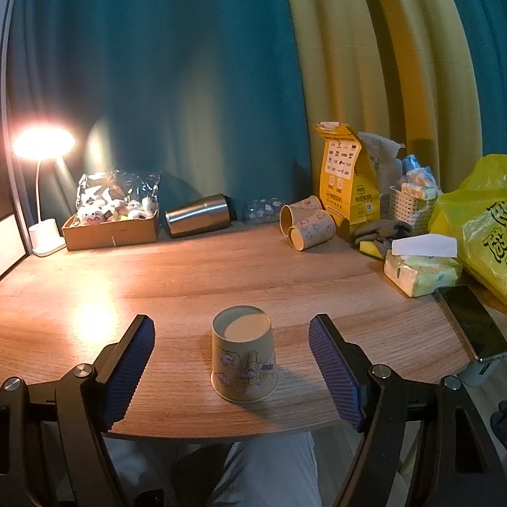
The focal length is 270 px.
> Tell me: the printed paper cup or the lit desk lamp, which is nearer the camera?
the printed paper cup
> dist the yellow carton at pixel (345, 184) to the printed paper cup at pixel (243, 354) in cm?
44.9 centimetres
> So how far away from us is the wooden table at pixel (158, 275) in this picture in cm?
48.3 centimetres
